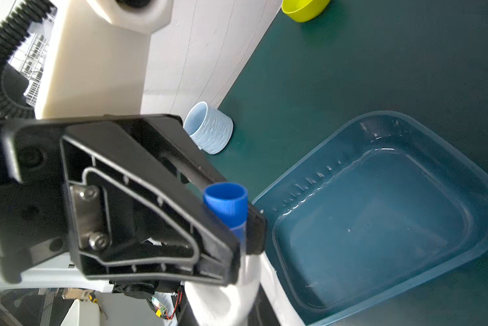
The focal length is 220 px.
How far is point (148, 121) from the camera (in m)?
0.112
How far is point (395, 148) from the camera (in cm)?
28.2
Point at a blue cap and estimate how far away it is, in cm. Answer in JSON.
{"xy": [224, 196], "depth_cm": 8.1}
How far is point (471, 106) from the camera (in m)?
0.251
